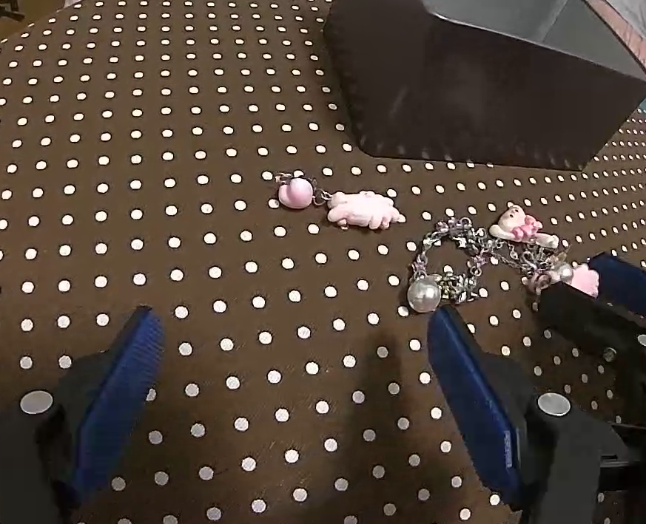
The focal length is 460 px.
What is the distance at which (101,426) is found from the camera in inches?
2.88

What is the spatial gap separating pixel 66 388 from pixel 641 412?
5.38 inches

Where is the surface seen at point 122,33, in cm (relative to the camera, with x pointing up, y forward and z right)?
(10.5, 18.1, -9.4)

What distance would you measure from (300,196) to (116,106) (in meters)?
0.08

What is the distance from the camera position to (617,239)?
0.21 meters

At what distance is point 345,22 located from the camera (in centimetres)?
19.2

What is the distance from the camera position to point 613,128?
0.641ft

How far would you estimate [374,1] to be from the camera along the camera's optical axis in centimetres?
16.1

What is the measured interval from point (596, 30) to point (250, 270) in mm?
226

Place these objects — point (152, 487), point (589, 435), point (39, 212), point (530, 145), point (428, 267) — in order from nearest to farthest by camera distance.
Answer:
point (589, 435), point (152, 487), point (39, 212), point (428, 267), point (530, 145)

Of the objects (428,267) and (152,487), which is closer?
(152,487)

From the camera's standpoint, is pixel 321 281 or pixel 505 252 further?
pixel 505 252

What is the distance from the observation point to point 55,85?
0.510ft

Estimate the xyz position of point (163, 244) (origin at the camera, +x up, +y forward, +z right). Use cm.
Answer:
(0.5, 13.9, -5.0)

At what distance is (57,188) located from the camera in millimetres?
136

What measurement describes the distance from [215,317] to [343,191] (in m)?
0.07

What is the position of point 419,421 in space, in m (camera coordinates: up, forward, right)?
(-0.050, 0.135, 0.030)

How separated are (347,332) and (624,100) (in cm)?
17.1

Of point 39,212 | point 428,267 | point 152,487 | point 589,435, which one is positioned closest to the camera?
point 589,435

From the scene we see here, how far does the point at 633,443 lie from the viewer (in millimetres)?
71

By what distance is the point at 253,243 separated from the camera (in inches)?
5.86

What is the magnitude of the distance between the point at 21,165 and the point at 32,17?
70.5cm

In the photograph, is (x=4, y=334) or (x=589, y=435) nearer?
(x=589, y=435)
